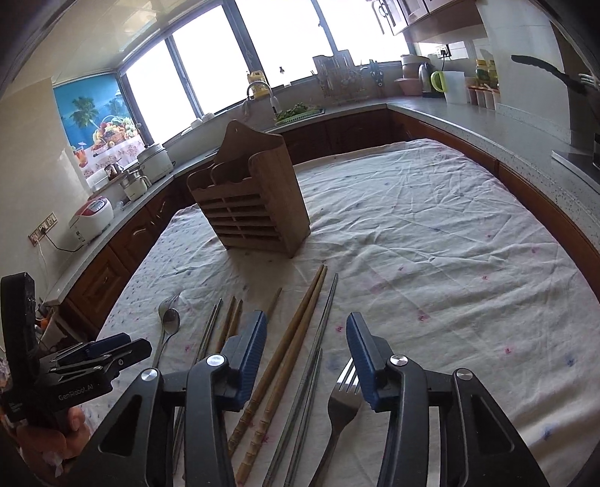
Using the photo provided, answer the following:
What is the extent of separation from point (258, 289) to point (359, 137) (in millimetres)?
1156

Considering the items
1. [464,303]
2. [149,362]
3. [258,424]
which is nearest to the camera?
[258,424]

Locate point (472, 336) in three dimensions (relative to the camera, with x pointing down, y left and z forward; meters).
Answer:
(0.065, -0.138, 0.145)

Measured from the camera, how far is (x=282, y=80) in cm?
144.2

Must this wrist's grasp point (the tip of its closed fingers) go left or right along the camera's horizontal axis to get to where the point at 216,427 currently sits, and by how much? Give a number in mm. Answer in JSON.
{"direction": "left", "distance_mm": 25}

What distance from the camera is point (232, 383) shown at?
2.79 inches

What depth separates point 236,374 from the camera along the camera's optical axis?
0.073 m

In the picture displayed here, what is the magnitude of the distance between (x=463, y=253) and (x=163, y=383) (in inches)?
10.68

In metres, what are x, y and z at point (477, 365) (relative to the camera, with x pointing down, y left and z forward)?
(0.083, -0.132, 0.126)

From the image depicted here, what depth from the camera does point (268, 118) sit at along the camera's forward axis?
153.2cm

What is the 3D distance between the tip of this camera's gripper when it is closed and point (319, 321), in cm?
8.8

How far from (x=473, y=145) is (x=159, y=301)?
2.268 feet

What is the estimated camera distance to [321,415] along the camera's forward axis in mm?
143

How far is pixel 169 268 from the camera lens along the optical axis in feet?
1.289

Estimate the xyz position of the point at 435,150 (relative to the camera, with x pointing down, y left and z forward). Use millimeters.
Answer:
(-238, -293, 415)

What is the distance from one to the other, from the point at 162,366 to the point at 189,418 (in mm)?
237

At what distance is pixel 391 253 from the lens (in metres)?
0.249

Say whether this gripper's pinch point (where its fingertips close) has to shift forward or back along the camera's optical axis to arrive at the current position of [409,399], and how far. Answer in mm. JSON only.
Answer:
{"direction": "back", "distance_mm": 75}

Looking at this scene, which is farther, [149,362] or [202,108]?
[202,108]

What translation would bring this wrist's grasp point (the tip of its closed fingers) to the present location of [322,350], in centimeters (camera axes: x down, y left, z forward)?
(4.4, -1.4, 5.9)

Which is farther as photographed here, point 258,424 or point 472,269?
point 472,269

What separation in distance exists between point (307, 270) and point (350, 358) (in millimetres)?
124

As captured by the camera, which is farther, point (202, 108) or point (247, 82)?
point (202, 108)

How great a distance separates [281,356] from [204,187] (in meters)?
0.263

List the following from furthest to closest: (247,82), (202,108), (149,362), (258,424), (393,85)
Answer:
(202,108)
(247,82)
(393,85)
(149,362)
(258,424)

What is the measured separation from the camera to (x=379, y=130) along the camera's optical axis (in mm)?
1080

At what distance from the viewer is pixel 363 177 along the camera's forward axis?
420 mm
